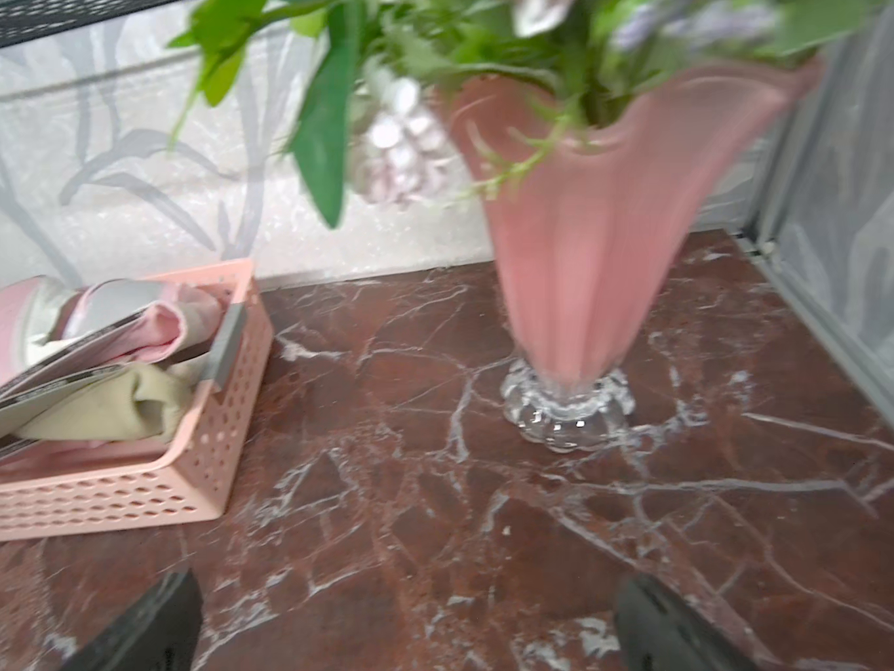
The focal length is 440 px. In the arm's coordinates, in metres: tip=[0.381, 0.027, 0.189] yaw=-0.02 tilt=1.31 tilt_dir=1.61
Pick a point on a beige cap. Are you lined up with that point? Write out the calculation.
Beige cap: at (115, 406)
Spot straight below the gripper: below the picture
Offset right in the picture ≈ -0.206 m
Offset up in the picture ≈ 0.143 m
Picture right, in the arm's axes = (cos(yaw), sin(yaw)) = (cos(-0.02), sin(-0.02)) = (1.000, -0.020)
Picture up, in the arm's axes = (-sin(yaw), cos(yaw)) = (0.020, 1.000)
Move = offset right × picture right + offset up × picture up = -0.206 × (1.000, -0.020) + 0.143 × (0.020, 1.000) = (-0.203, 0.147) m
Goal = tip + move = (0.381, 0.027) + (-0.203, 0.147) = (0.178, 0.174) m
Distance to move = √((-0.203)² + 0.147²) = 0.251 m
Lined up (within 0.02 m)? 0.251 ≥ 0.02, so no
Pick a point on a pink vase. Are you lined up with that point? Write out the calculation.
Pink vase: at (580, 268)
Spot straight below the gripper: below the picture
Offset right in the picture ≈ 0.075 m
Offset up in the picture ≈ 0.138 m
Picture right, in the arm's axes = (cos(yaw), sin(yaw)) = (cos(-0.02), sin(-0.02)) = (1.000, -0.020)
Picture up, in the arm's axes = (-sin(yaw), cos(yaw)) = (0.020, 1.000)
Move = offset right × picture right + offset up × picture up = 0.075 × (1.000, -0.020) + 0.138 × (0.020, 1.000) = (0.078, 0.137) m
Goal = tip + move = (0.381, 0.027) + (0.078, 0.137) = (0.459, 0.164) m
Distance to move = √(0.078² + 0.137²) = 0.158 m
Lined up (within 0.02 m)? 0.158 ≥ 0.02, so no
